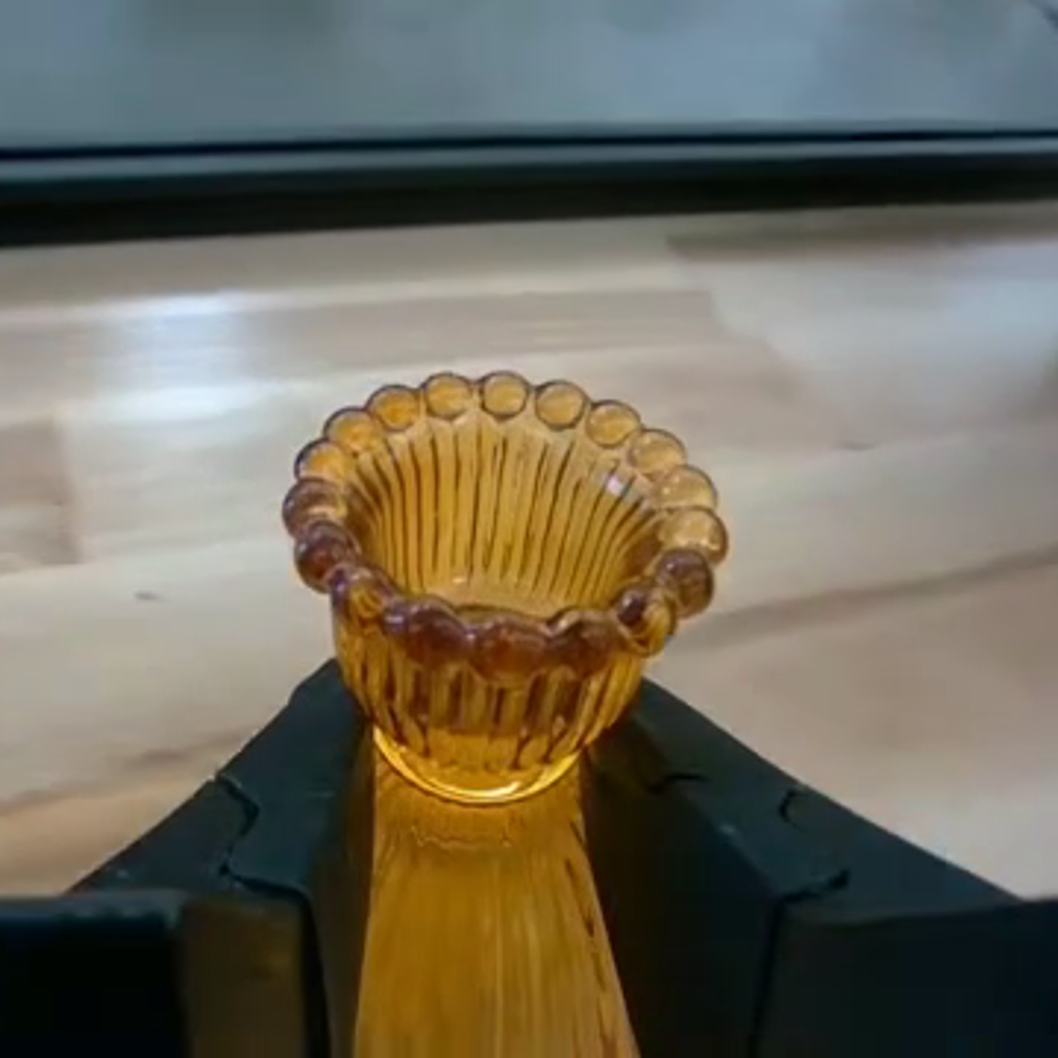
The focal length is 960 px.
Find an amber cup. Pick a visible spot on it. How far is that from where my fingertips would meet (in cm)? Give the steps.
Where the fingertips would meet: at (478, 704), depth: about 11.0 cm
Amber cup: at (504, 524), depth: about 9.8 cm
Forward = object depth - fingertip depth = 9.8 - 11.0 = -1.2 cm
Right of the fingertips: about 0.2 cm
Down from the fingertips: about -2.0 cm
Total distance = sqrt(forward^2 + right^2 + down^2) = sqrt((-1.2)^2 + 0.2^2 + (-2.0)^2) = 2.3 cm
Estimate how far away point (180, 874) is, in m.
0.061
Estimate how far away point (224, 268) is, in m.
0.238
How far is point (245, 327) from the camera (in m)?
0.228
